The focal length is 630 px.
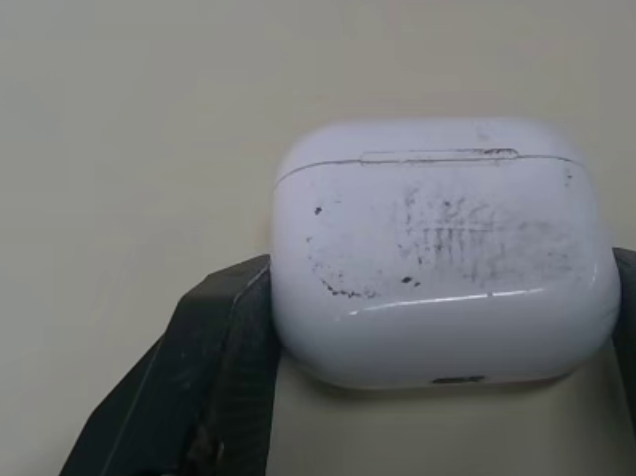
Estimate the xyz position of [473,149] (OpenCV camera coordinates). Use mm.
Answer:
(23, -13, 91)

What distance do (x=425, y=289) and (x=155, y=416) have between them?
0.04 metres

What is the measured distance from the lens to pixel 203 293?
0.08m

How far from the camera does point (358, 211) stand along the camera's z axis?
0.290 ft

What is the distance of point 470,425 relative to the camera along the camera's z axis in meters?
0.09

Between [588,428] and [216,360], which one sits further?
[588,428]

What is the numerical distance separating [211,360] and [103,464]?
0.046ft

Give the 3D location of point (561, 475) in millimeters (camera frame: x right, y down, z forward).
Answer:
(35, 34, 88)

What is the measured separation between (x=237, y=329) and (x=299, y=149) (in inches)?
1.28

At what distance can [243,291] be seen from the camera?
0.269 feet

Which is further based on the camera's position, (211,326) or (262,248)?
(262,248)

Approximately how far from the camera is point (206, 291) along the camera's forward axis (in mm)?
84

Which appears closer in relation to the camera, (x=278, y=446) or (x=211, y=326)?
(x=211, y=326)

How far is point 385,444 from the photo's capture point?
94 mm

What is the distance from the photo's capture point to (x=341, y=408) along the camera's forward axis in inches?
3.84

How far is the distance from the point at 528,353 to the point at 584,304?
0.033 feet

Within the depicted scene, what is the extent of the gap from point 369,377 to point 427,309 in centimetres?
1.3

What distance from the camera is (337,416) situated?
0.10 m

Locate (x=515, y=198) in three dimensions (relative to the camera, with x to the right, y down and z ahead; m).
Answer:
(0.028, -0.006, 0.088)

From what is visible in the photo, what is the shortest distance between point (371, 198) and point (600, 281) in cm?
3.4

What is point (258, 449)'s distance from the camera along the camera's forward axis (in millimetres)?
79
